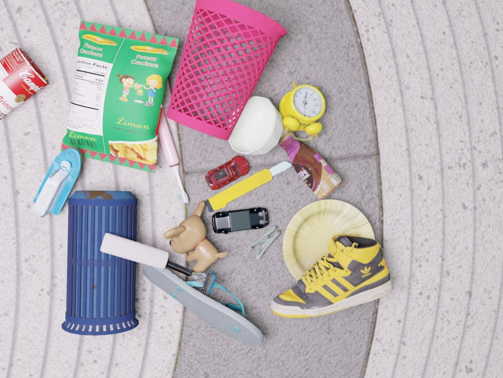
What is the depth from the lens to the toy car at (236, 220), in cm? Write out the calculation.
Edges: (212, 223), (268, 217)
Actual span parallel to the image plane ≈ 11.4 cm
Span in the image = √((268 - 212)² + (223 - 217)²) = 56 px
Focal length ≈ 530 px
Depth = focal length · actual span / span in the image = 530 · 11.4 / 56 = 107.9 cm
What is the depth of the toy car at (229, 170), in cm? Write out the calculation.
Edges: (207, 183), (247, 161)
Actual span parallel to the image plane ≈ 9.2 cm
Span in the image = √((247 - 207)² + (183 - 161)²) = 46 px
Depth = focal length · actual span / span in the image = 530 · 9.2 / 46 = 106.0 cm
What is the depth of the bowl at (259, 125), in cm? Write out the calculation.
Edges: (268, 98), (240, 154)
Actual span parallel to the image plane ≈ 12.1 cm
Span in the image = √((268 - 240)² + (154 - 98)²) = 63 px
Depth = focal length · actual span / span in the image = 530 · 12.1 / 63 = 101.8 cm
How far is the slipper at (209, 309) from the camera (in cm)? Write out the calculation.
Edges: (141, 267), (261, 341)
Actual span parallel to the image plane ≈ 27.5 cm
Span in the image = √((261 - 141)² + (341 - 267)²) = 141 px
Depth = focal length · actual span / span in the image = 530 · 27.5 / 141 = 103.4 cm
